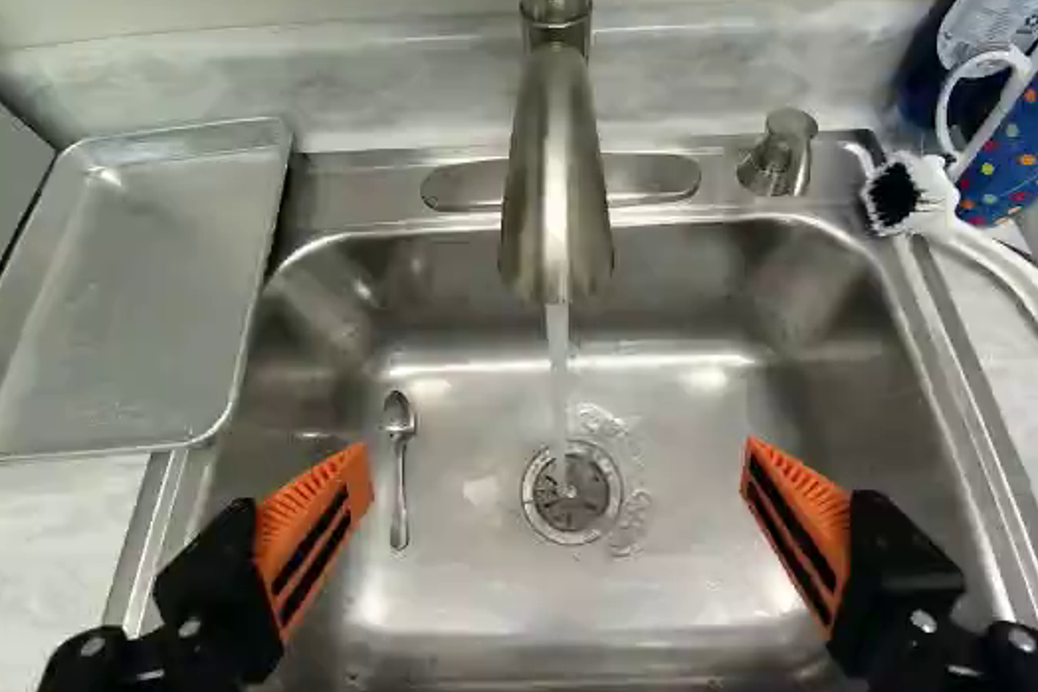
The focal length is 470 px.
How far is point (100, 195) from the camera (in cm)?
45.6
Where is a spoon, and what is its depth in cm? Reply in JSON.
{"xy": [399, 413], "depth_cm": 56.0}
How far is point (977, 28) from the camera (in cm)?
35.5
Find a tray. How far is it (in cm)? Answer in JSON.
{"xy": [107, 347], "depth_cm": 38.3}
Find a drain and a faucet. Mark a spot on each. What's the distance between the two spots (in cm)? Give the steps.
Drain: at (569, 516), depth ≈ 53.7 cm
Faucet: at (557, 232), depth ≈ 19.4 cm
Difference in the image plane ≈ 24.3 cm
Depth difference = 53.7 - 19.4 = 34.3 cm
Distance = sqrt(difference in the image plane^2 + depth difference^2) = sqrt(24.3^2 + 34.3^2) = 42.0 cm
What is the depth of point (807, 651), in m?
0.445
